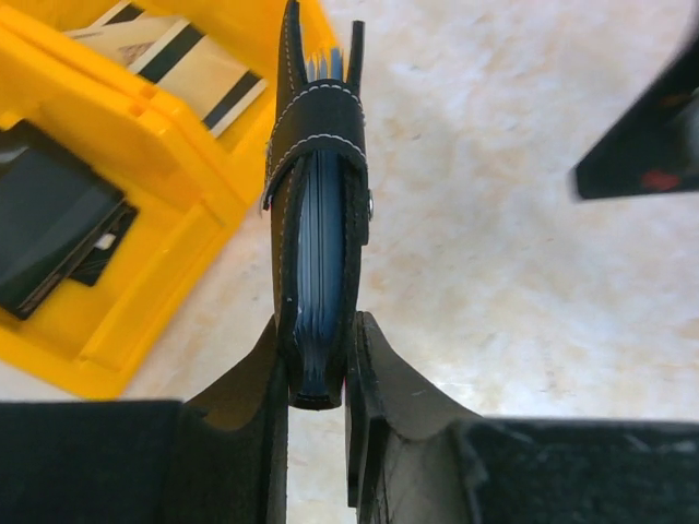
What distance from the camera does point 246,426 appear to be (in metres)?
0.069

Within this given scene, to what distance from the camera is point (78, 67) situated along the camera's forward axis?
0.213 m

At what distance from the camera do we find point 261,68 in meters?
0.312

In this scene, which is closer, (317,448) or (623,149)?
(623,149)

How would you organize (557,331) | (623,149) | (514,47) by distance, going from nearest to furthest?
(623,149) → (557,331) → (514,47)

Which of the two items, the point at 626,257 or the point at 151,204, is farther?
the point at 626,257

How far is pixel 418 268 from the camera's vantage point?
0.971 feet

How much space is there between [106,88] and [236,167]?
69 mm

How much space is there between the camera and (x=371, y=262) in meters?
0.291

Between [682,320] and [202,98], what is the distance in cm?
34.3

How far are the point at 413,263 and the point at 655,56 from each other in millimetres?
290

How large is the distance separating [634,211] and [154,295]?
321mm

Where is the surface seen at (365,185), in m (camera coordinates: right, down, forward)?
(0.004, -0.018, 0.113)

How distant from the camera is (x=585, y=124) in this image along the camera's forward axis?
35.9cm

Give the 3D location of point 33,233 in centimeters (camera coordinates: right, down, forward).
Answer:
(-17.5, -1.6, 25.0)

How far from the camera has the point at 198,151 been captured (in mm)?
224

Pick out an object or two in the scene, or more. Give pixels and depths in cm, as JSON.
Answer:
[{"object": "credit cards", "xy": [322, 257], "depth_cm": 10.8}, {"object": "yellow bin", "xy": [179, 290], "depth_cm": 23.2}, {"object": "striped card", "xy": [172, 55], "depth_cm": 29.6}, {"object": "desk", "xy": [532, 273], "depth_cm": 30.9}, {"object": "card holder", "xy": [319, 218], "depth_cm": 10.8}]

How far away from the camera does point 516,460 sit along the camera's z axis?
0.120ft
